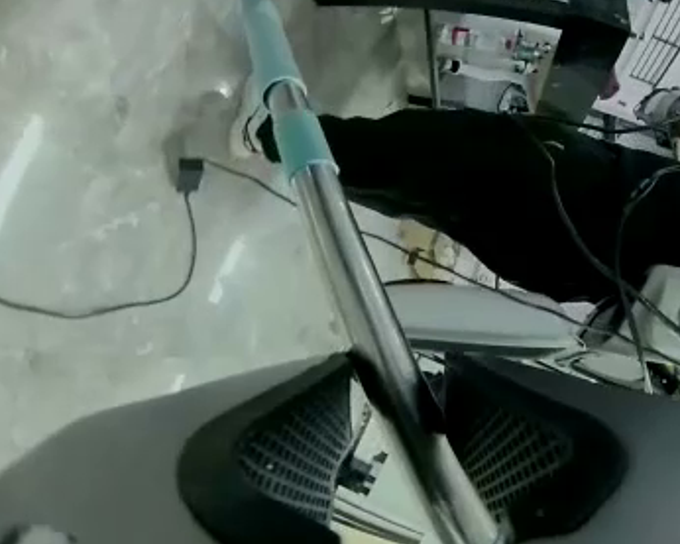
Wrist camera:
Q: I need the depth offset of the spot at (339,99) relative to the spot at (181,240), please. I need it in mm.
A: 272
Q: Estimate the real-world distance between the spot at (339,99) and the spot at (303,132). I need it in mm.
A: 1100
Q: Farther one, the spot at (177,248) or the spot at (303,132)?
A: spot at (177,248)
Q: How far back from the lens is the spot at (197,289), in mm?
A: 869
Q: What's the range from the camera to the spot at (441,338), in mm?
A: 359
